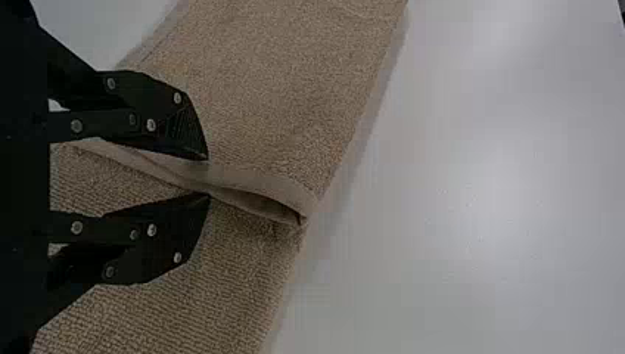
### Now determine: the surface at <465, 105> or the surface at <218, 298>, which is farther from the camera?
The surface at <465, 105>.

### What's the depth to the surface at <588, 280>?
264 millimeters.

### Please give distance of the surface at <588, 280> from the surface at <465, 105>.
186 millimeters.

### Can you tell if the surface at <491, 219> is more than 100 millimeters away from the camera? (Y/N)
Y.

### The surface at <469, 173> vs the surface at <373, 219>: is the first one nearer the camera? (Y/N)
N.

